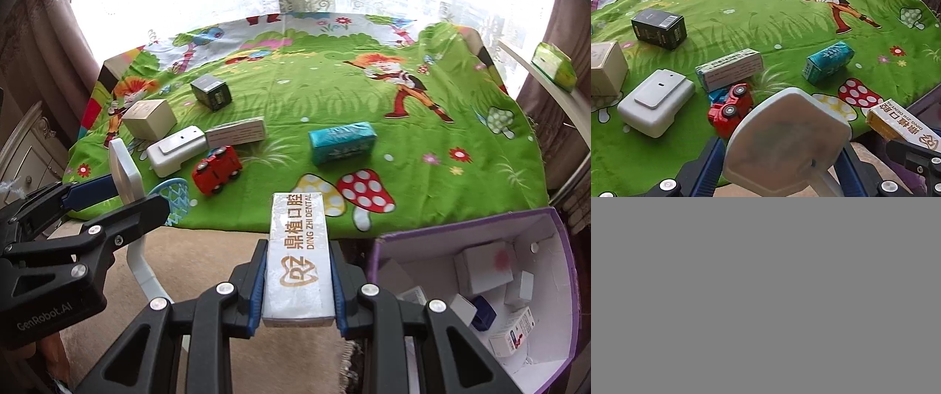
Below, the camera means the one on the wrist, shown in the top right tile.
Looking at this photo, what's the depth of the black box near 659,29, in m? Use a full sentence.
The distance between the lens and the black box near 659,29 is 0.278 m.
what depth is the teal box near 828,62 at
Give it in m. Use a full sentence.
The range from the camera to the teal box near 828,62 is 0.275 m.
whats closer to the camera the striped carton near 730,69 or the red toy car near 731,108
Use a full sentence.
Of the two, the striped carton near 730,69 and the red toy car near 731,108, the one nearest the camera is the red toy car.
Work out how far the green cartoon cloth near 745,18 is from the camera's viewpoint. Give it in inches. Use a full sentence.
The z-distance from the camera to the green cartoon cloth near 745,18 is 14.6 in.
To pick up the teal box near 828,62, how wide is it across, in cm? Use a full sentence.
The real width of the teal box near 828,62 is roughly 3.5 cm.
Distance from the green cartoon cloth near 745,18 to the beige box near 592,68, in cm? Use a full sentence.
A straight line from the beige box near 592,68 to the green cartoon cloth near 745,18 would be 25.2 cm long.
